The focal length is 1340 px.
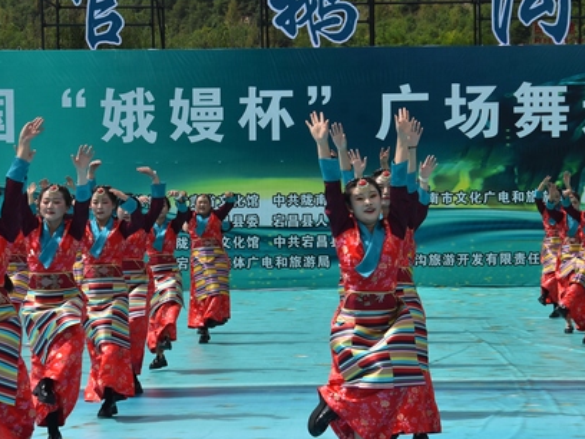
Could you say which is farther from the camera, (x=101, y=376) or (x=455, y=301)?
(x=455, y=301)

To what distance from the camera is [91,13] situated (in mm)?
20029

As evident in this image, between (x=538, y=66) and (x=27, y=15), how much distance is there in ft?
143

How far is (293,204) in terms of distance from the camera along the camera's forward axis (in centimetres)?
1972

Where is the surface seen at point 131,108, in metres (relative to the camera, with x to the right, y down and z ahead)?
(-2.39, -1.65, 19.96)

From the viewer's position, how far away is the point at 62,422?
7298 millimetres

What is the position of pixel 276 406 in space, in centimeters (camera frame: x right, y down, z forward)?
(-11, 123, 882)

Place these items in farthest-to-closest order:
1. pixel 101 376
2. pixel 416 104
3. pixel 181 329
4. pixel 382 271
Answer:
pixel 416 104, pixel 181 329, pixel 101 376, pixel 382 271

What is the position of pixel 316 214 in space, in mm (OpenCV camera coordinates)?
(351, -74, 19765)

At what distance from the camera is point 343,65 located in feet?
64.3

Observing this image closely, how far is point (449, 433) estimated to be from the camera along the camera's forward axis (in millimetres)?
7586

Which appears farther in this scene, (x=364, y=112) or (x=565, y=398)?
(x=364, y=112)

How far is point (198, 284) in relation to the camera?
1346 cm

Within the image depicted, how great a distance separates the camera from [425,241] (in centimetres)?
1973

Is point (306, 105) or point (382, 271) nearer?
point (382, 271)

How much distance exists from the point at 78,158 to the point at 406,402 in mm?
2536

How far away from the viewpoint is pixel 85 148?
7.39 m

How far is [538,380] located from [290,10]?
36.1 feet

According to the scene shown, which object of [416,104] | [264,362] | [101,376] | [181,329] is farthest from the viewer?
[416,104]

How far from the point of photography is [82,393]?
9.83m

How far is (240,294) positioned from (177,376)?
28.7 feet

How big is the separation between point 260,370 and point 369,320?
4951 mm

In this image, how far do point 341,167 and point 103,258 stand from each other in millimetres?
3091
